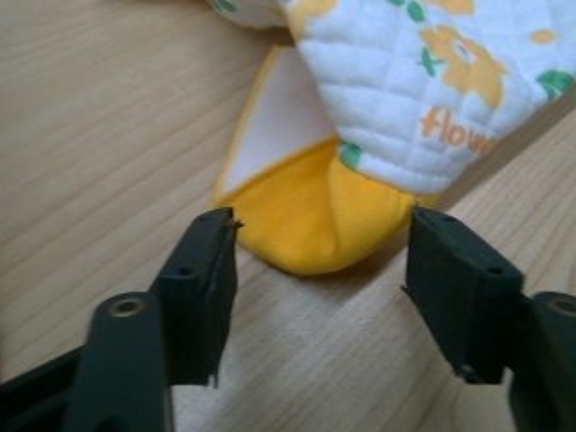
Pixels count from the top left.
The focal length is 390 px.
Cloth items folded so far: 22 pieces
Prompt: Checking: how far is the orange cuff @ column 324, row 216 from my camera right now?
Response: Somewhere near 99 mm.

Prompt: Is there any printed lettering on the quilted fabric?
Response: Yes, there is.

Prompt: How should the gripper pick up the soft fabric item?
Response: Pinch a fold gently, then lift slowly.

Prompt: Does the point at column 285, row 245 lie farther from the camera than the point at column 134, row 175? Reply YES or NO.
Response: NO.

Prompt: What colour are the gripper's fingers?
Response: Black

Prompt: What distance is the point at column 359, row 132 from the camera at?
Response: It's about 89 mm away.

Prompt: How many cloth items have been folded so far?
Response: 22 pieces

